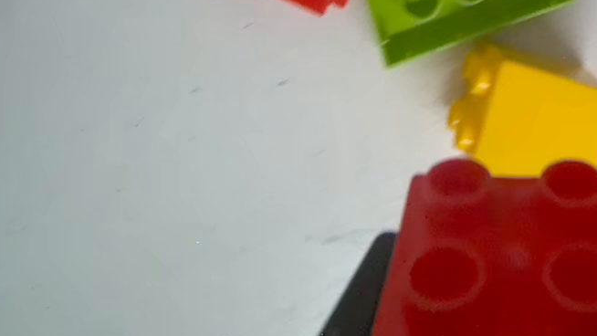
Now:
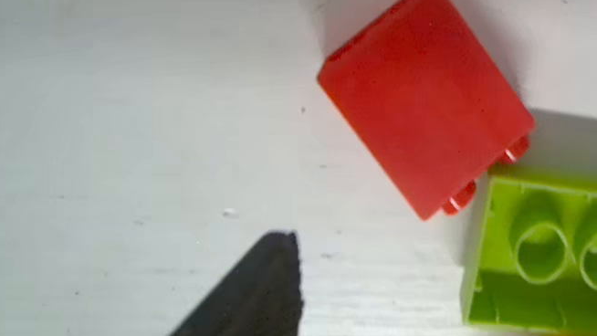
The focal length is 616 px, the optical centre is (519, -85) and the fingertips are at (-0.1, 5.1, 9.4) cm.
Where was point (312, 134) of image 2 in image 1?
[227, 6]
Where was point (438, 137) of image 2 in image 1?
out of view
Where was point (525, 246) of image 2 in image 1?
[411, 3]
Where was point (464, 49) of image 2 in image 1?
out of view
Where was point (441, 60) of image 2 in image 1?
out of view
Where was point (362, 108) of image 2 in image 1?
out of view
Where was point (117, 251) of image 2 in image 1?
[129, 150]
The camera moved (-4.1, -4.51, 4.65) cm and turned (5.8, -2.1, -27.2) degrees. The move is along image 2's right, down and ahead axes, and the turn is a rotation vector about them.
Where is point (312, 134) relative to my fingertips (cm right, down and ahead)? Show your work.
Match in image 1: (227, 6)
Lens distortion: small
Without the rotation = (227, 6) rotated by (-5.8, 2.1, 27.2) degrees = (228, -72)
Disparity in y = -72 - 134 = -206 px
Pixels from centre = -72 - (-85) = 13 px
Depth = (focal length * move down - pixels from centre * move ahead) / disparity = (616 * (-4.51) - 13 * 4.65) / (-206) = (-2778.16 - 60.45) / (-206) = -2838.61 / (-206) = 13.8 cm
Right of the camera: about -4.6 cm
Down from the camera: about 4.6 cm
Offset = (right, down, depth) - fingertips = (-4.6, 4.6, 13.8) - (-0.1, 5.1, 9.4) = (-4.5, -0.5, 4.4) cm
If I closed now, would that point be between the fingertips? no
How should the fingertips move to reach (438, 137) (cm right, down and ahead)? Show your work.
Match in image 1: out of view, so can't triangulate
Depth by eye: about 13.5 cm
Right of the camera: about -1.8 cm
Down from the camera: about 4.5 cm
Offset = (right, down, depth) - fingertips = (-1.8, 4.5, 13.5) - (-0.1, 5.1, 9.4) = (-1.7, -0.6, 4.1) cm
If I closed now, would that point be between the fingertips? no
